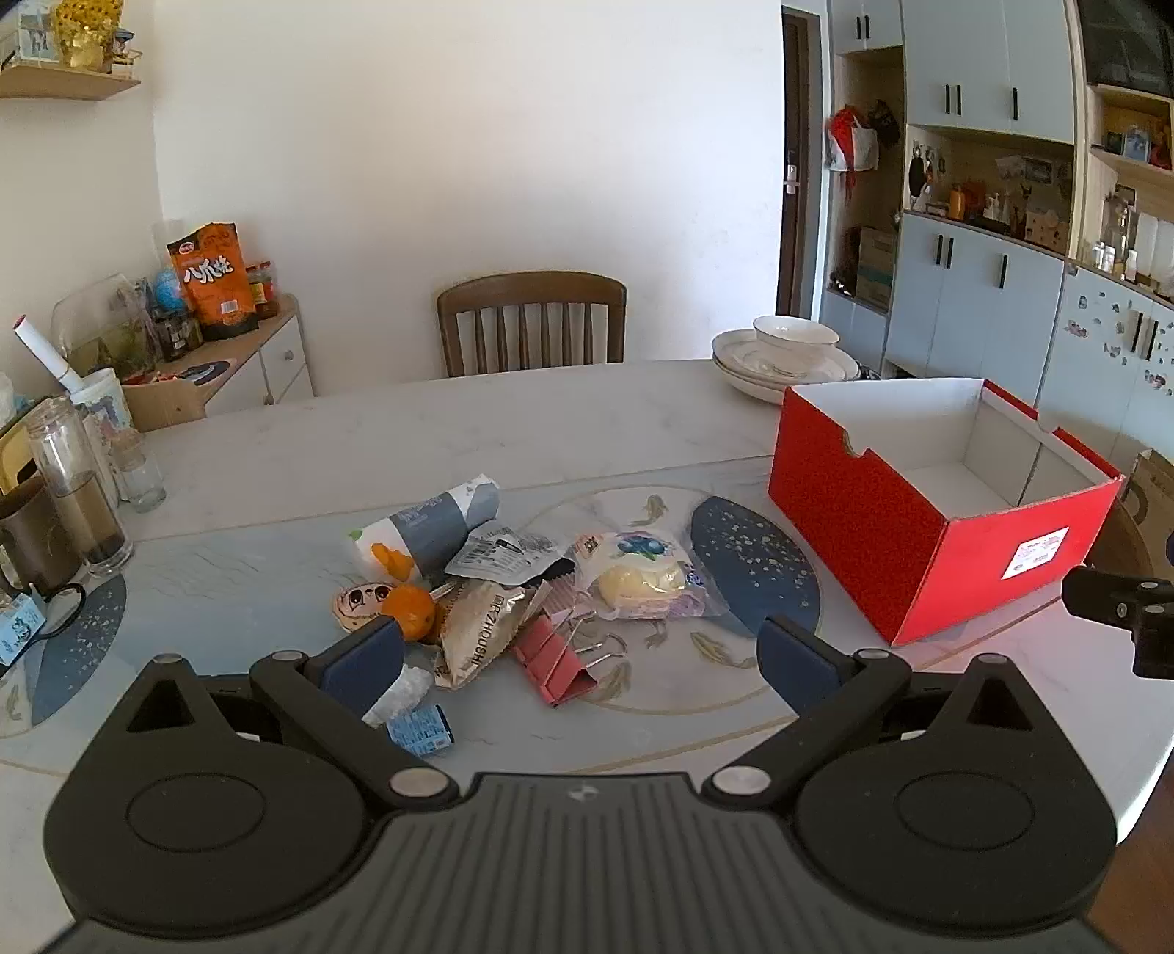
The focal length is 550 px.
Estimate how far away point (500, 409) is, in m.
0.67
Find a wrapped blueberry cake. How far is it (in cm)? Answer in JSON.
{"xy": [646, 579], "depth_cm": 34.9}
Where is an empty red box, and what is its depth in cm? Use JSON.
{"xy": [932, 557], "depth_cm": 28.6}
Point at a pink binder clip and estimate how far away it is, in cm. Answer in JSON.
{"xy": [555, 664], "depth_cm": 31.9}
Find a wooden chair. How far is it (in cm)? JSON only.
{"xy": [532, 291], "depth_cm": 126.4}
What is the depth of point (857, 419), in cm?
47.6
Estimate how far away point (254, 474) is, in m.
0.56
